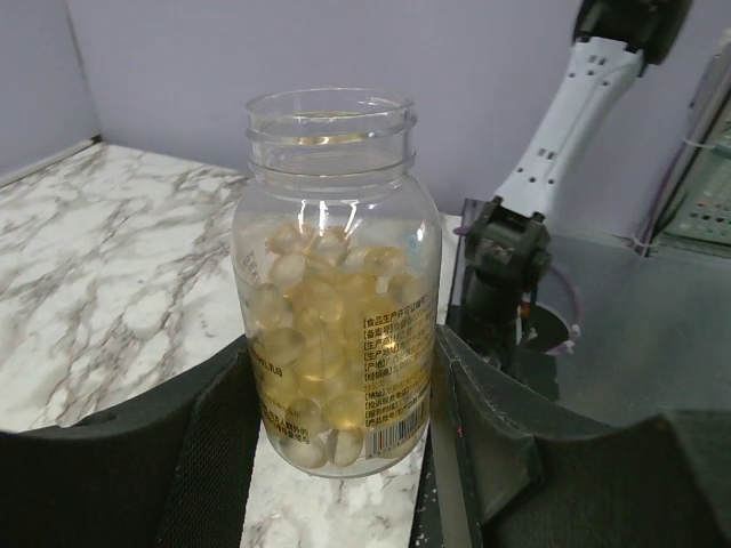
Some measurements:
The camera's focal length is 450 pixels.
Answer this for the image: the open bottle located at (339, 268) closer to the camera than the spot at pixel (73, 183)? Answer yes or no.
Yes
What is the distance between the camera and the spot at pixel (145, 452)?
Approx. 6.4 centimeters
whats closer to the camera the spot at pixel (433, 355) or the spot at pixel (73, 66)
The spot at pixel (433, 355)
What's the camera's distance to the spot at pixel (45, 32)?
Approx. 74.3 centimeters
Which one is more distant from the lens: the spot at pixel (631, 215) or the spot at pixel (516, 25)?
The spot at pixel (631, 215)
